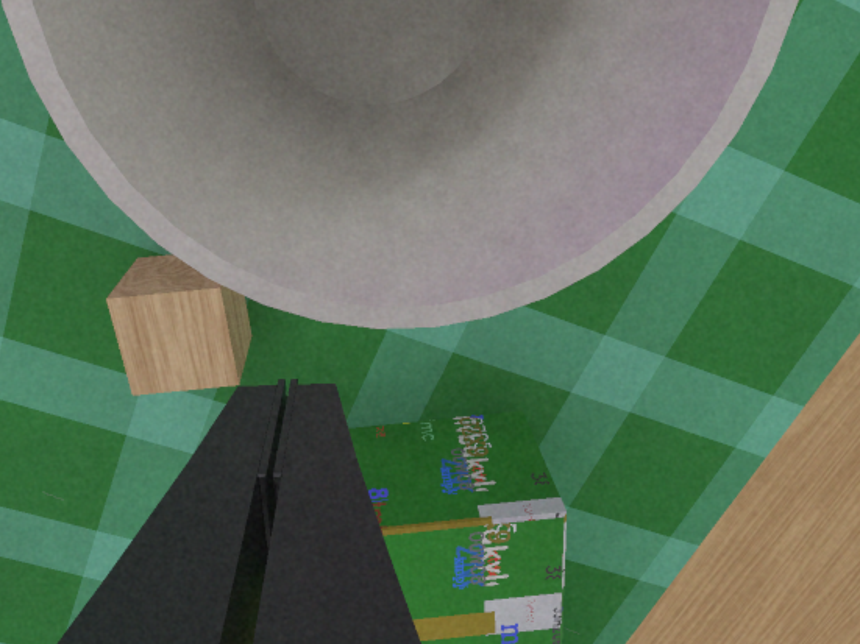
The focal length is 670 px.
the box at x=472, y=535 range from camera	16 cm
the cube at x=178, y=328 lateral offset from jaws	3 cm left
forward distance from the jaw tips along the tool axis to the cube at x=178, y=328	5 cm
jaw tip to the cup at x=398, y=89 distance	9 cm
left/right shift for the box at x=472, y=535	3 cm right
